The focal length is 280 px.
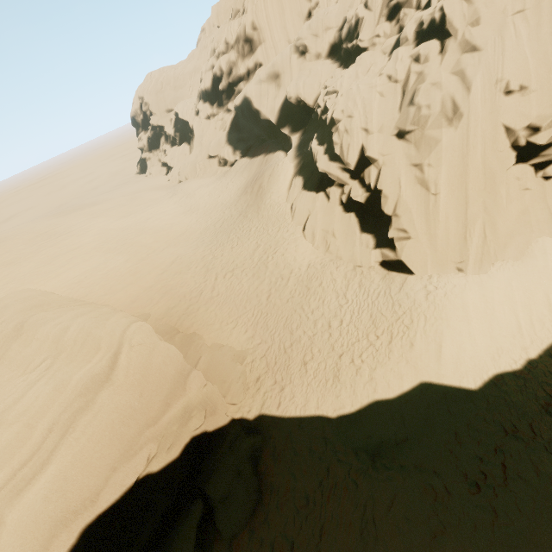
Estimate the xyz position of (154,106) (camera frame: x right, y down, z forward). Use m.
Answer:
(-22.27, -31.14, 50.72)

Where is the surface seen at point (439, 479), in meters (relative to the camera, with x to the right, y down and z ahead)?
(4.66, 5.79, 7.86)

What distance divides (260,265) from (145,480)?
447 inches

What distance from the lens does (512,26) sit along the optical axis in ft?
37.8

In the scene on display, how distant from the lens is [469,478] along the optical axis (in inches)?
300

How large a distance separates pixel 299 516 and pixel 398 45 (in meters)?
23.2

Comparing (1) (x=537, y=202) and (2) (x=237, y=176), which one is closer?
(1) (x=537, y=202)

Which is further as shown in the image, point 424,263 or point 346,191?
point 346,191

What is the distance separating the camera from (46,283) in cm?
1820

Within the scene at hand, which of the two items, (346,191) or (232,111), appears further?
(232,111)

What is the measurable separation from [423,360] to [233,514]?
7.86m

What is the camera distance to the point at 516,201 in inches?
491

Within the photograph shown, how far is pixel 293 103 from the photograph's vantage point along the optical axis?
24.2 m

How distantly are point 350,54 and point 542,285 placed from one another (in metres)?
21.0

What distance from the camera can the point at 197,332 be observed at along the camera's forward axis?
46.7 feet

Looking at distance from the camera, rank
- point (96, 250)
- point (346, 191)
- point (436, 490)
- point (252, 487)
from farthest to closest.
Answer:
point (96, 250) > point (346, 191) > point (252, 487) > point (436, 490)

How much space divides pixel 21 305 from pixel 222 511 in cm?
1015

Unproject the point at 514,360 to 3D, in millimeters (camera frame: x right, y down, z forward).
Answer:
(8080, 2849, 9352)

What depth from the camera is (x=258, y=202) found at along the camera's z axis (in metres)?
22.3

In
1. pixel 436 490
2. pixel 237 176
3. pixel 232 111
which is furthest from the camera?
pixel 232 111

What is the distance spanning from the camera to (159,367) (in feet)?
30.7

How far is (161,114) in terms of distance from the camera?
167ft

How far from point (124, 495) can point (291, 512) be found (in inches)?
185
